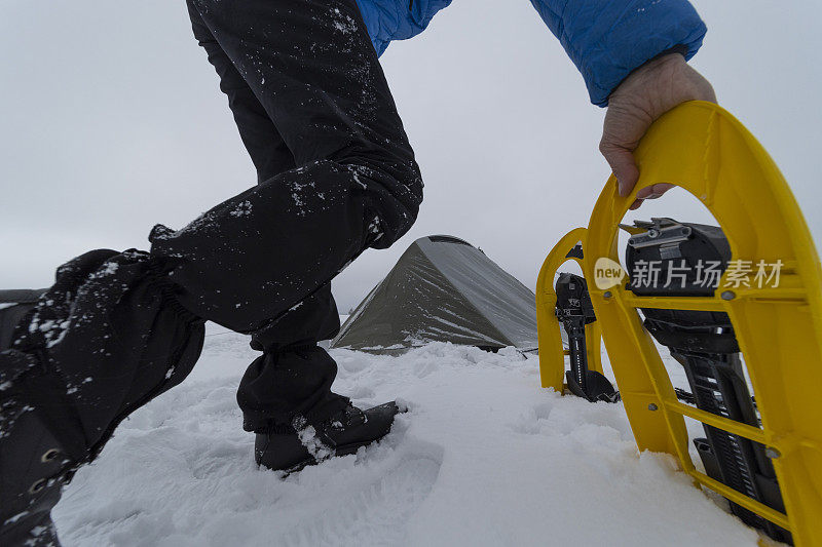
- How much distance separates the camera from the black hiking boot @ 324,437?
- 75.7 centimeters
